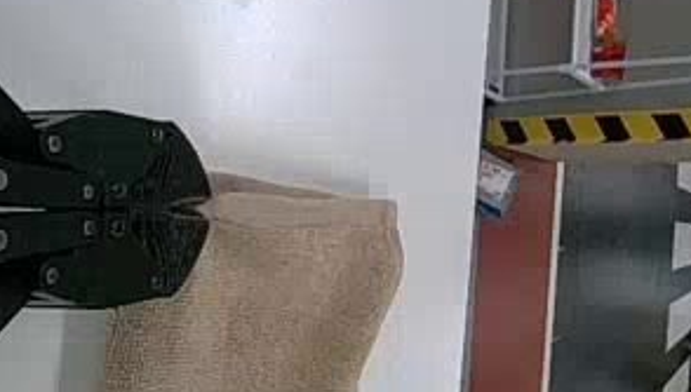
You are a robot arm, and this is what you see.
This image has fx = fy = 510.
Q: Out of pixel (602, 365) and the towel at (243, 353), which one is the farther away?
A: Pixel (602, 365) is further away.
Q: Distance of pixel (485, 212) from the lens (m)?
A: Pixel (485, 212) sits about 1.972 meters away.
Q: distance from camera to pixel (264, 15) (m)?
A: Pixel (264, 15) sits about 0.264 meters away.
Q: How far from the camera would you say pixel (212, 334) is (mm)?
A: I'd estimate 239 millimeters.
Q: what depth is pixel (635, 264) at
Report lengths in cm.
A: About 415.5 centimeters from the camera.
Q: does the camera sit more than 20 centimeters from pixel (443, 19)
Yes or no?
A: yes
